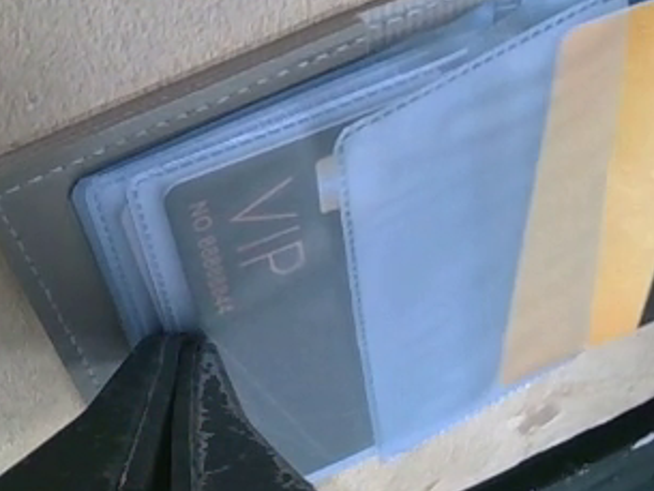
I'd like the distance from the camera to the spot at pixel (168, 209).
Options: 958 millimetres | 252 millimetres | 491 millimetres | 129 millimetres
129 millimetres
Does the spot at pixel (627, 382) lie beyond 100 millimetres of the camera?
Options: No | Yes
Yes
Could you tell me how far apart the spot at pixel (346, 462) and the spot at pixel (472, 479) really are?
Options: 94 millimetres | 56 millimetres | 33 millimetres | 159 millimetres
94 millimetres
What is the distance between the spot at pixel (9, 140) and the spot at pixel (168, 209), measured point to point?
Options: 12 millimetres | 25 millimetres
25 millimetres
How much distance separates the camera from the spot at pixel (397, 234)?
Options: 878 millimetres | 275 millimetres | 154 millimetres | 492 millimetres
154 millimetres
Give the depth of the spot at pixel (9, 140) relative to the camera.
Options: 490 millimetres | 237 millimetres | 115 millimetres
115 millimetres
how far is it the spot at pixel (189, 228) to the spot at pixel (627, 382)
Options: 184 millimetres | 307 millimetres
184 millimetres
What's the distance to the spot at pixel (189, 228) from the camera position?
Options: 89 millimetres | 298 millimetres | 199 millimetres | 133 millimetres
133 millimetres
